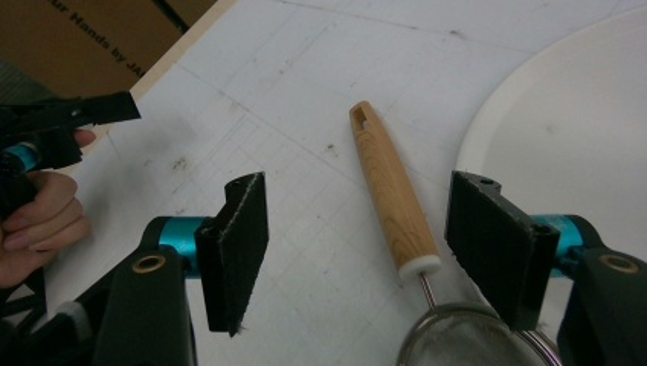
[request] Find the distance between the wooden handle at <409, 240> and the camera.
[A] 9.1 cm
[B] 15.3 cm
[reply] [B]
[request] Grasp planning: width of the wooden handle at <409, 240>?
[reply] 2.1 cm
